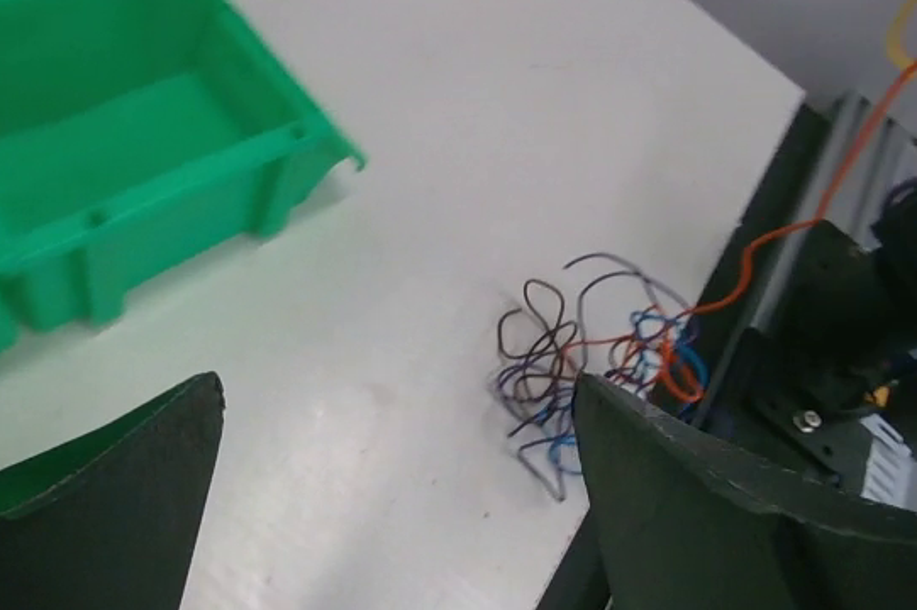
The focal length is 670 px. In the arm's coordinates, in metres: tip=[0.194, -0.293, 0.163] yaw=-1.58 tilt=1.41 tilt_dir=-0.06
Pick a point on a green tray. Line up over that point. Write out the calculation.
Green tray: at (77, 119)
Going straight down, the gripper lands at: (280, 524)
Error right in the image ≈ -0.120 m
Error up in the image ≈ 0.185 m
Image right, in the arm's axes = (cos(yaw), sin(yaw)) = (cos(-1.58), sin(-1.58)) = (-0.009, -1.000)
Image up, in the arm's axes = (-sin(yaw), cos(yaw)) = (1.000, -0.009)
Move = error right × image right + error up × image up = -0.120 × (-0.009, -1.000) + 0.185 × (1.000, -0.009) = (0.186, 0.118) m
Target = tip + move = (0.194, -0.293) + (0.186, 0.118) = (0.380, -0.175) m
Length of the move = √(0.186² + 0.118²) = 0.220 m
Lined up already (within 0.02 m)? 0.220 ≥ 0.02, so no
